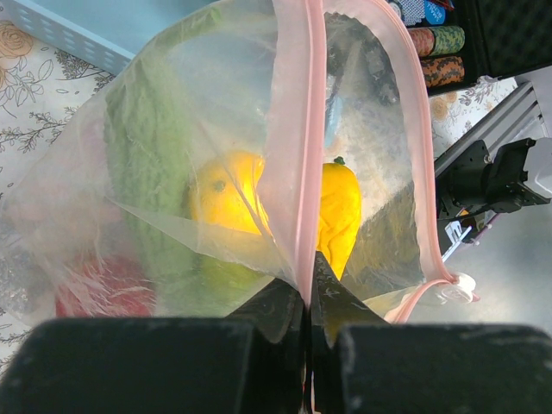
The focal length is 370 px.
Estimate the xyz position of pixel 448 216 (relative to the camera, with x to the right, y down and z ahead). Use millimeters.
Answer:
(273, 16, 560)

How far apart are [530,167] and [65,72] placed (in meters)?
0.515

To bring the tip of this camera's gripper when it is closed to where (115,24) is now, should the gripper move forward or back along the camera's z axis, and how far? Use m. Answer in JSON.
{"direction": "forward", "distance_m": 0.221}

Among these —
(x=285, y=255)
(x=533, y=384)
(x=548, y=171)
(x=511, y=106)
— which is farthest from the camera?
(x=511, y=106)

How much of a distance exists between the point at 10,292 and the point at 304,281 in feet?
1.025

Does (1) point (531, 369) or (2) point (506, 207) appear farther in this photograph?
(2) point (506, 207)

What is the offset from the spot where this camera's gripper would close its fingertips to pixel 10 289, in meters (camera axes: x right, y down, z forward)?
(-0.225, 0.046, 0.168)

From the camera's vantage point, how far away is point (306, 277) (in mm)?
106

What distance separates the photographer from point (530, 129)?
690mm

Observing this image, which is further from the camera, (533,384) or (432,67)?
(432,67)

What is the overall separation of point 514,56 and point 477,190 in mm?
226

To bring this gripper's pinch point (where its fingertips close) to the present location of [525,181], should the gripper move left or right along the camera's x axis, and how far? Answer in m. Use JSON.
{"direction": "right", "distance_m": 0.298}

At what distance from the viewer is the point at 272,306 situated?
0.288 ft

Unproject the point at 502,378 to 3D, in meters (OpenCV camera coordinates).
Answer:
(0.019, 0.014, 0.029)

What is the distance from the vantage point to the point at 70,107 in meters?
0.353

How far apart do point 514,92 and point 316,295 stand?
0.784 meters

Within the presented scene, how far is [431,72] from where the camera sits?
50.4 cm

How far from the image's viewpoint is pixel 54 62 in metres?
0.349

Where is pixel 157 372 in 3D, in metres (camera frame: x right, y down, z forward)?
(-0.010, 0.014, 0.032)

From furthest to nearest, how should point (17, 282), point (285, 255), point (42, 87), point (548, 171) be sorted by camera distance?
point (548, 171), point (42, 87), point (17, 282), point (285, 255)

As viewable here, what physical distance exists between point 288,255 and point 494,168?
0.489 m

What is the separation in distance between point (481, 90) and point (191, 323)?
729 millimetres

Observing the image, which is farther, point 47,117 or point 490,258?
point 490,258

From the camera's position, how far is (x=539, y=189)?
1.393 ft

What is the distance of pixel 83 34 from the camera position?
11.54 inches

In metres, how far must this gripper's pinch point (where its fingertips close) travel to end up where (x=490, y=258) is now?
0.610

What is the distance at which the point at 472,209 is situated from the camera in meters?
0.577
